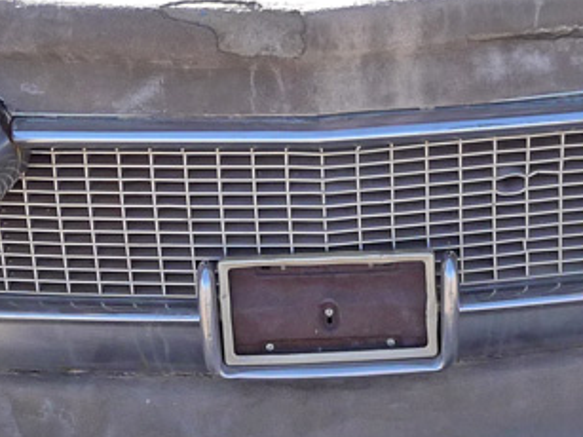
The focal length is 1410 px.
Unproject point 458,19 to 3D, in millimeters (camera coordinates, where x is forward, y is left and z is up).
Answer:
(2828, -336, 398)

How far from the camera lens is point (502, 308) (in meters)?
3.06

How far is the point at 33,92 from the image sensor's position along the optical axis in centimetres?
296

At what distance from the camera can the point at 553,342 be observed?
10.3 ft

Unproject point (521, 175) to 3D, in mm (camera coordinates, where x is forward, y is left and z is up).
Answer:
(2986, -489, 91)

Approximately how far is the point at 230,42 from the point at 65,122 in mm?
400

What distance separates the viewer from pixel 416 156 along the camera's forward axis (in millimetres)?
2940

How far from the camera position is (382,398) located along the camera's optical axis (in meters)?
3.22

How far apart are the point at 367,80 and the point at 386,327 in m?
0.54

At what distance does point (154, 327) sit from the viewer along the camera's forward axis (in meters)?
3.11

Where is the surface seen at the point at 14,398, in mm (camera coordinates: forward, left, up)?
(3272, 641, -415)

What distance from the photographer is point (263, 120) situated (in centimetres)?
289

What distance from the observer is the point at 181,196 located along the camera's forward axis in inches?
118

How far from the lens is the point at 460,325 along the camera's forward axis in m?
3.08

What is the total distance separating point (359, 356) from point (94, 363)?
23.7 inches

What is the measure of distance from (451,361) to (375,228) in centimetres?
34

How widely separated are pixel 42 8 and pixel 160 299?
674 millimetres

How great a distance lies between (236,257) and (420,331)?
43 centimetres
